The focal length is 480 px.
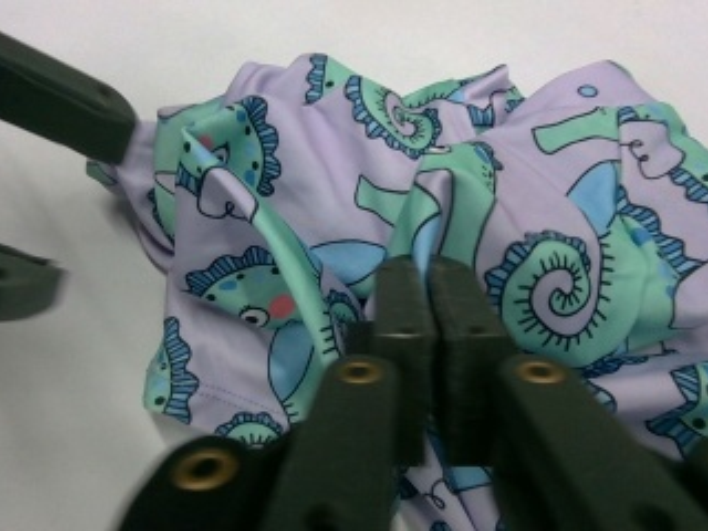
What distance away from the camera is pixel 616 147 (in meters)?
0.132

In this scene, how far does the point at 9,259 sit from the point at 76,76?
6.5cm

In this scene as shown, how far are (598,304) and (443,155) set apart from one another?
2.11 inches

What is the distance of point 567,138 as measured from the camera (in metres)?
0.139

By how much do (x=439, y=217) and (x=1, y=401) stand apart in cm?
16.4

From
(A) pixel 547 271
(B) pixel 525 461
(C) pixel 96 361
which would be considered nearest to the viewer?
(B) pixel 525 461

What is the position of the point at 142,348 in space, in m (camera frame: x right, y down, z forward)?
(-0.076, 0.030, 0.178)

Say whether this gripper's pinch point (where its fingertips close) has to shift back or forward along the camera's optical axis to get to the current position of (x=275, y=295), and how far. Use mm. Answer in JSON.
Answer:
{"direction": "forward", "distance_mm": 27}

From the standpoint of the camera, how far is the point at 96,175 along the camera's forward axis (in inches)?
8.11

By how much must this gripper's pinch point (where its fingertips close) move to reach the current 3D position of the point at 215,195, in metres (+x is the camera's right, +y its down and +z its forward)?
(-0.047, -0.023, 0.003)

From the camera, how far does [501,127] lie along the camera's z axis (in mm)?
152

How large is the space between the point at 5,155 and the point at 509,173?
0.749ft

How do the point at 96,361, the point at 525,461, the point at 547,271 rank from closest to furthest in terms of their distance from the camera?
1. the point at 525,461
2. the point at 547,271
3. the point at 96,361

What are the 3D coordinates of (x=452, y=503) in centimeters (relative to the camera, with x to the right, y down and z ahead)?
(2.3, 5.6, 11.1)

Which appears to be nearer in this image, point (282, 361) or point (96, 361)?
point (282, 361)

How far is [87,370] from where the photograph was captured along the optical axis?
0.174m

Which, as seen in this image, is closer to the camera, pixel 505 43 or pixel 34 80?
pixel 34 80

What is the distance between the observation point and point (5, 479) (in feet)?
0.516

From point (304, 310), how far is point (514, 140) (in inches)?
3.42

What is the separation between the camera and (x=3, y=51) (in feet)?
0.434

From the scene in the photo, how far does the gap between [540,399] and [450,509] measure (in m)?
0.062

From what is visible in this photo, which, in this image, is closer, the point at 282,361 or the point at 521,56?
the point at 282,361

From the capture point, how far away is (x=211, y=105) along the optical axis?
0.586ft

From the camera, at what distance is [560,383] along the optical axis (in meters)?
0.067

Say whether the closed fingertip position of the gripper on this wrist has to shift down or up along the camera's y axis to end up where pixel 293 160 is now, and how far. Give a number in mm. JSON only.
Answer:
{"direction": "up", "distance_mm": 38}

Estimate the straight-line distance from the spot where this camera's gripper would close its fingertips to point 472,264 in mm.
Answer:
17

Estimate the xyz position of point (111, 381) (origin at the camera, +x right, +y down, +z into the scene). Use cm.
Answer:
(-8.4, 4.1, 17.2)
